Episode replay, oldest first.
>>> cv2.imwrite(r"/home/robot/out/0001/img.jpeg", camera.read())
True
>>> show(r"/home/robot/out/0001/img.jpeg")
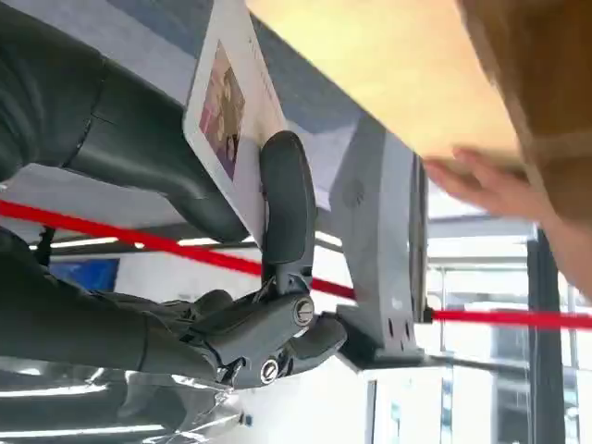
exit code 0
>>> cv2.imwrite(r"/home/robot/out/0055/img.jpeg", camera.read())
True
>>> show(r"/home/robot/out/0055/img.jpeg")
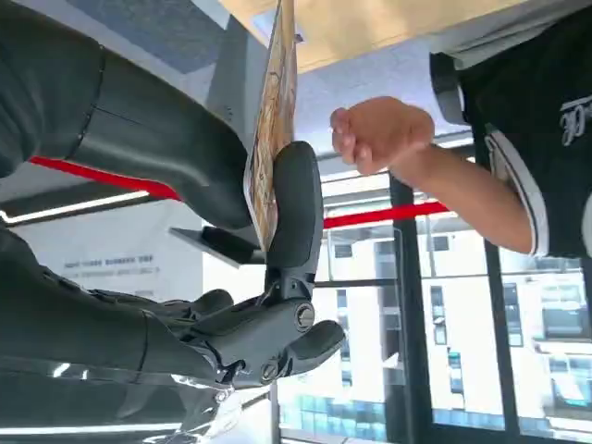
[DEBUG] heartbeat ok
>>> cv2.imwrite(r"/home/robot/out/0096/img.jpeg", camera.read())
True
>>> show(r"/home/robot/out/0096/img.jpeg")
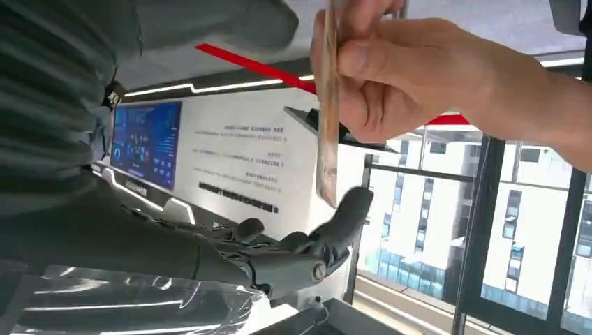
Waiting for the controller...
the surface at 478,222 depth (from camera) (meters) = 2.79
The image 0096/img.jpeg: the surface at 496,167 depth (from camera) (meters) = 2.78
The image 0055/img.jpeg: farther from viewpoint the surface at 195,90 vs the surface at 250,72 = surface at 195,90
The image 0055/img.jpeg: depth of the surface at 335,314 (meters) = 3.76
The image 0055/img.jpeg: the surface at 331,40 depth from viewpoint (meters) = 0.57
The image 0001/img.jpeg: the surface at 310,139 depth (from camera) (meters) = 2.27
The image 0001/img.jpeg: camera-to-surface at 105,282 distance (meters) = 4.67
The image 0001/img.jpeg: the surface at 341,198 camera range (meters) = 1.40
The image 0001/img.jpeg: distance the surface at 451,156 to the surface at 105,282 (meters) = 4.96
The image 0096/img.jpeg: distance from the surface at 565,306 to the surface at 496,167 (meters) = 1.22
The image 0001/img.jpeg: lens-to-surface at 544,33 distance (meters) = 0.14
